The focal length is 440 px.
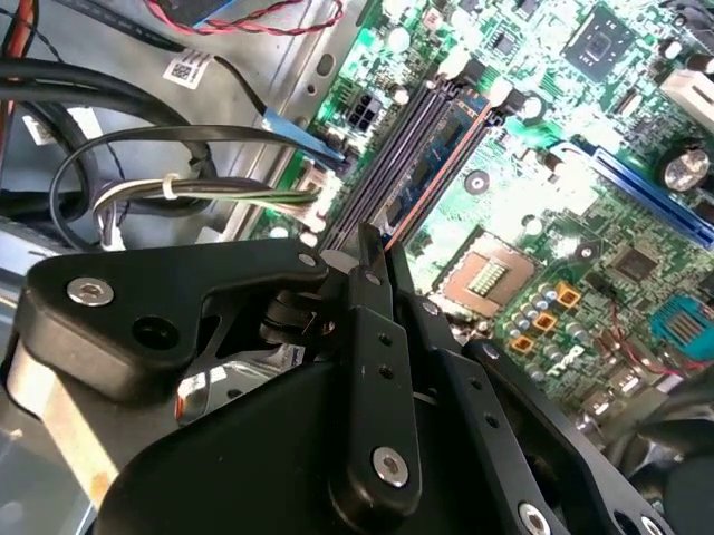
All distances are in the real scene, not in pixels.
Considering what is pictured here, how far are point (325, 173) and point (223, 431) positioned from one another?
0.137 metres

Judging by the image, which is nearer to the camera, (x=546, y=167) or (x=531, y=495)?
(x=531, y=495)

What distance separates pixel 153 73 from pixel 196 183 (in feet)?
0.251

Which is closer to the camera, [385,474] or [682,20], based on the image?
[385,474]

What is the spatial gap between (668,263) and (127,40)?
0.933ft

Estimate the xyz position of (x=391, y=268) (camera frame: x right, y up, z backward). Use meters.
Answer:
(0.011, 0.000, -0.140)

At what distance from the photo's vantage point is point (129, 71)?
185 millimetres

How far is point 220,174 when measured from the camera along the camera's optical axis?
210 millimetres

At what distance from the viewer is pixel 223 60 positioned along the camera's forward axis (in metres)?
0.179

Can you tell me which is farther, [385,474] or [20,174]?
[20,174]

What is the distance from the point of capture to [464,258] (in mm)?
225

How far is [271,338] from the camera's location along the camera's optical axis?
107 mm

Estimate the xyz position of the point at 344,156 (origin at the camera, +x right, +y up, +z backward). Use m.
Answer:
(-0.005, 0.046, -0.183)

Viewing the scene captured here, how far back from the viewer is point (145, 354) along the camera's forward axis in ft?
0.210

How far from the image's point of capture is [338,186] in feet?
0.643

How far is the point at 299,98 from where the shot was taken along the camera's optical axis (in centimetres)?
19.3

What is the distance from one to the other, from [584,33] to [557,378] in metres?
0.195
